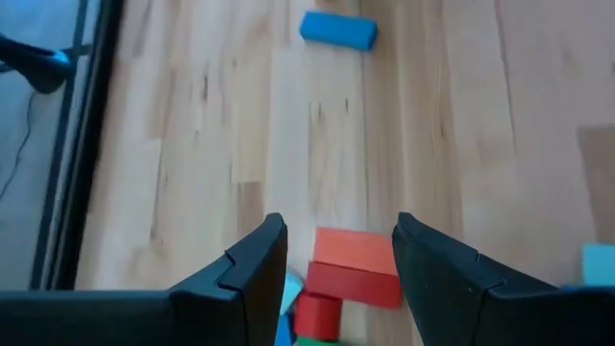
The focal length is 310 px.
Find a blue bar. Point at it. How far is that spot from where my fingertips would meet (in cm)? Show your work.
Where the fingertips would meet: at (339, 230), depth ≈ 11.0 cm
Blue bar: at (337, 30), depth ≈ 30.3 cm
Ahead = object depth - fingertip depth = 30.3 - 11.0 = 19.3 cm
Right of the fingertips ≈ 1.7 cm
Down from the fingertips ≈ -16.1 cm
Total distance = √(ahead² + right² + down²) = √(19.3² + 1.7² + (-16.1)²) = 25.2 cm
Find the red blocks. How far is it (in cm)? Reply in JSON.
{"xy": [355, 264], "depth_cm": 24.6}
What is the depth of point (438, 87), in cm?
27.5
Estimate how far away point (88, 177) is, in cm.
36.8
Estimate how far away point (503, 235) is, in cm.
23.5
